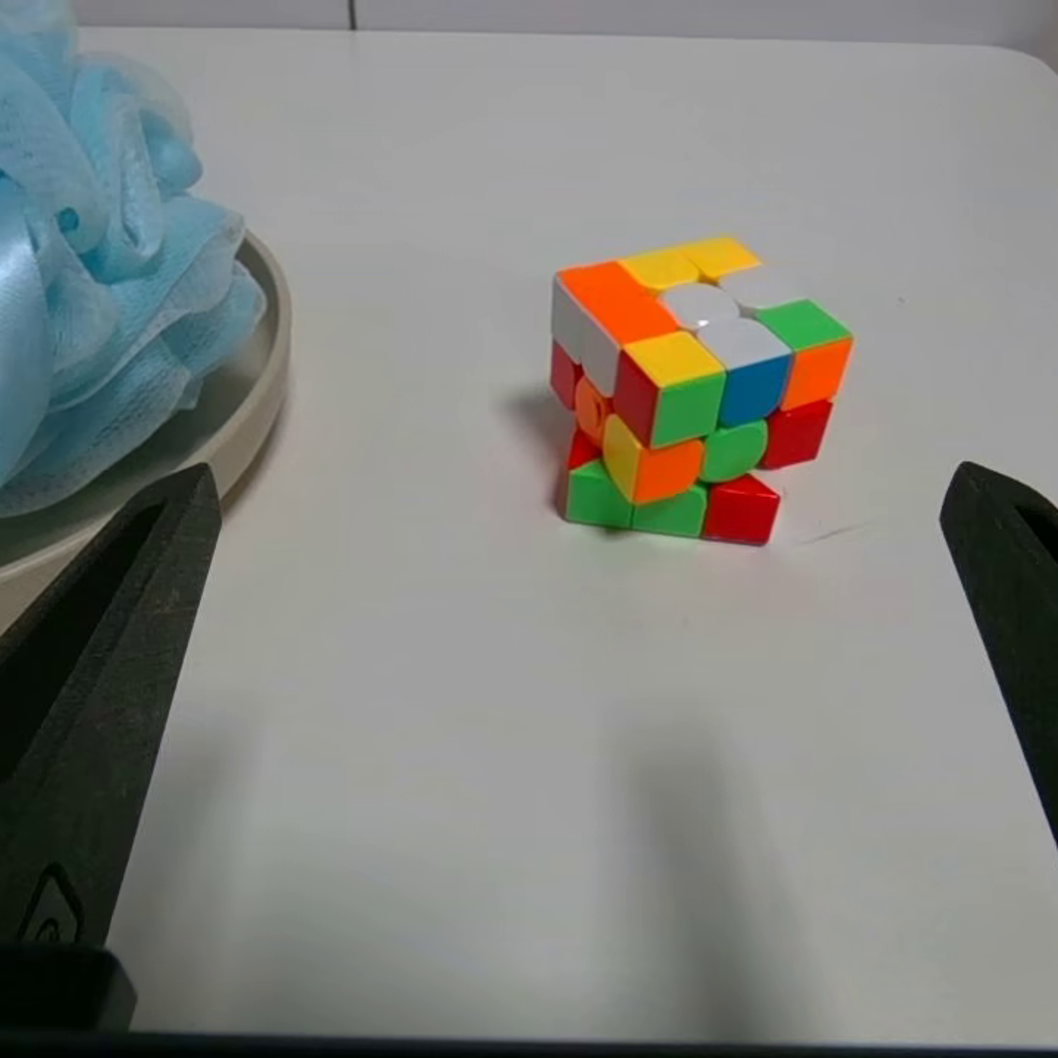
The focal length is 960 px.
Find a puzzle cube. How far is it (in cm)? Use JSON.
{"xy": [700, 350], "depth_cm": 23.2}
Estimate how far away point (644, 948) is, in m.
0.18
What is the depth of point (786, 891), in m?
0.19
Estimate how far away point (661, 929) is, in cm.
18.6
